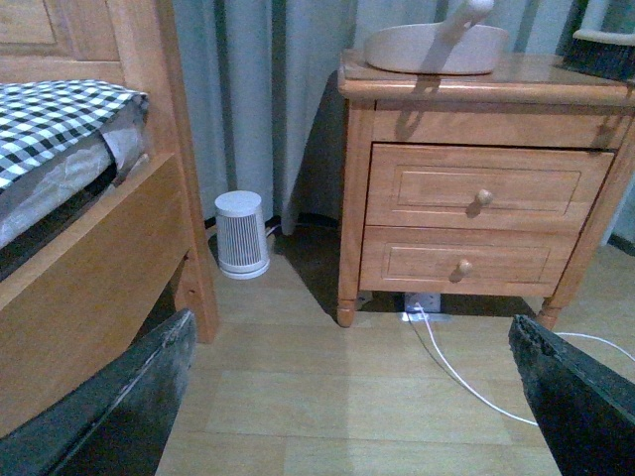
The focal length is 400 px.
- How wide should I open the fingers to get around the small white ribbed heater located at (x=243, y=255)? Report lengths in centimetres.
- approx. 10.9 centimetres
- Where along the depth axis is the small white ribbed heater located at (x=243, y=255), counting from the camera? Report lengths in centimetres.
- approx. 95.2 centimetres
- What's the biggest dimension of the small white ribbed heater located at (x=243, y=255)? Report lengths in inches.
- approx. 8.4 inches
